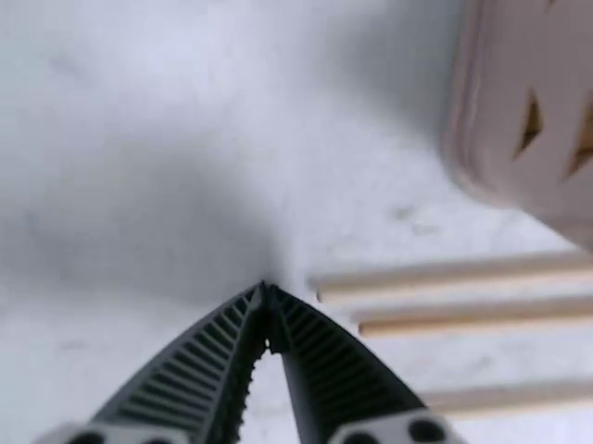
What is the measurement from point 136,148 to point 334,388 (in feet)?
0.243

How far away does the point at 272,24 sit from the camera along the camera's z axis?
0.094 m

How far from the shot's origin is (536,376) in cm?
13.2

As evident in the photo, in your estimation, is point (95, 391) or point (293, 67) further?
point (95, 391)

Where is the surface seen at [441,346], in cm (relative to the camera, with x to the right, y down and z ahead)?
(4.6, 3.9, 12.7)

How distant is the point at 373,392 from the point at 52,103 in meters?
0.100

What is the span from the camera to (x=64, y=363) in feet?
0.442

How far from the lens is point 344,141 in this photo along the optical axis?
104 mm

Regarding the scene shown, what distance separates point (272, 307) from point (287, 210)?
27 millimetres

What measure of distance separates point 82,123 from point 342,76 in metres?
0.064

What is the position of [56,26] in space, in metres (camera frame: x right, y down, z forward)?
(-0.052, -0.043, 0.095)

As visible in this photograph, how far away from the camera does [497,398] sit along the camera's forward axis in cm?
13.6

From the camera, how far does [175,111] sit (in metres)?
0.102

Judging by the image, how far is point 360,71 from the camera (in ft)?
0.320

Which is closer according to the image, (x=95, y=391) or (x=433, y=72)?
(x=433, y=72)

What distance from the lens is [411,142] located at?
0.341 ft

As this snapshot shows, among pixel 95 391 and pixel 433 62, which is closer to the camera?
pixel 433 62

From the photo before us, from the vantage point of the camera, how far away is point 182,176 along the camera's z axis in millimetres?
109

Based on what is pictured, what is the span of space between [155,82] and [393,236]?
72 mm

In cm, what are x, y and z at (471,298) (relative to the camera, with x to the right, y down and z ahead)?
(5.2, 2.3, 12.1)
